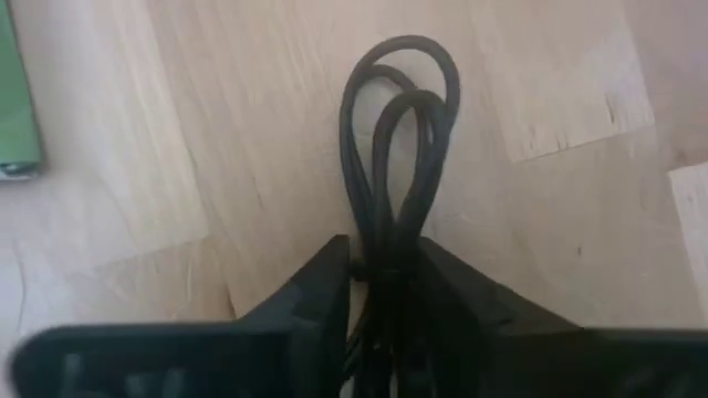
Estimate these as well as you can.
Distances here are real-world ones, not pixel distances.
what is distance between the point at (x=300, y=37) and the point at (x=185, y=285)
=> A straight line from the point at (x=300, y=37) to the point at (x=185, y=285) would be 7.8 centimeters long.
what is distance between the point at (x=268, y=233) and the point at (x=196, y=80)
=> A straight line from the point at (x=268, y=233) to the point at (x=196, y=80) would be 4.8 centimeters long.
what is distance between the point at (x=340, y=207) and the point at (x=202, y=312)
=> A straight line from the point at (x=340, y=207) to the point at (x=202, y=312) would be 5.0 centimeters long.
